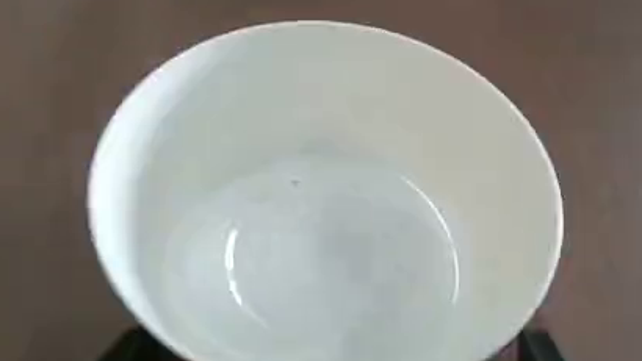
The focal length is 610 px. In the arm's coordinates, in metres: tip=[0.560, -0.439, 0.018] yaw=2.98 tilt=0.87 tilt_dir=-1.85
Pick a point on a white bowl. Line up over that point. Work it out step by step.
White bowl: at (326, 207)
Going straight down, the gripper lands at: (339, 359)
Offset right in the picture: about -0.007 m
Offset up in the picture: about 0.050 m
Picture right, in the arm's axes = (cos(yaw), sin(yaw)) = (cos(2.98), sin(2.98)) = (-0.987, 0.161)
Picture up, in the arm's axes = (-sin(yaw), cos(yaw)) = (-0.161, -0.987)
Move = offset right * picture right + offset up * picture up = -0.007 * (-0.987, 0.161) + 0.050 * (-0.161, -0.987) = (-0.001, -0.050) m
Goal = tip + move = (0.560, -0.439) + (-0.001, -0.050) = (0.559, -0.489) m
Length of the move = sqrt((-0.001)^2 + (-0.050)^2) = 0.050 m
Lined up already (within 0.02 m)? 0.050 >= 0.02, so no
